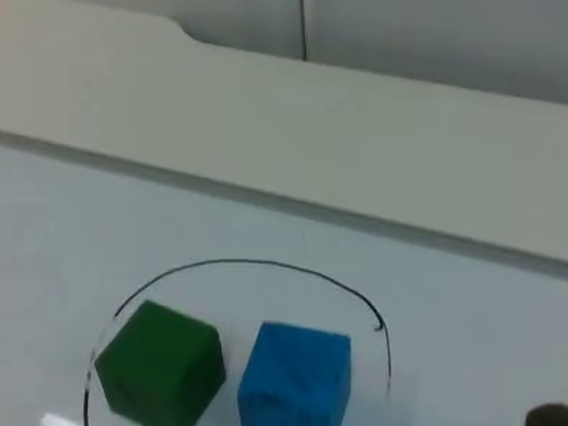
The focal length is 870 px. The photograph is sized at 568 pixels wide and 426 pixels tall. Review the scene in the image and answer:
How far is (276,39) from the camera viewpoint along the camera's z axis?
793 mm

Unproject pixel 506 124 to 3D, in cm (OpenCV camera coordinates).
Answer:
(16.9, -6.7, 67.6)

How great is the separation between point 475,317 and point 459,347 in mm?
25

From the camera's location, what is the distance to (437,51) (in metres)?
0.739

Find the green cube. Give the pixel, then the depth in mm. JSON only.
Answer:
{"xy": [160, 369], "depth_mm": 459}

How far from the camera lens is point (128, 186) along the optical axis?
2.099ft

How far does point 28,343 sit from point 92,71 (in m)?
0.294

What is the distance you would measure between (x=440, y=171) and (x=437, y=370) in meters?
0.179

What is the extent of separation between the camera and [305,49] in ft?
2.588

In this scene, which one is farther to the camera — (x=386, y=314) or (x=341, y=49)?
(x=341, y=49)

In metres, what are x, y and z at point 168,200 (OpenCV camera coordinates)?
(-0.083, -0.009, 0.626)

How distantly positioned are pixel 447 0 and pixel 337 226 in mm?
224

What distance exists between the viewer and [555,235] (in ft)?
1.938

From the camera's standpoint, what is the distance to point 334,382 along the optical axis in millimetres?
447

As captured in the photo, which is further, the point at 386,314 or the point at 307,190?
the point at 307,190

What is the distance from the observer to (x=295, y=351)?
0.460m

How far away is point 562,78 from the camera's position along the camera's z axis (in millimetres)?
716
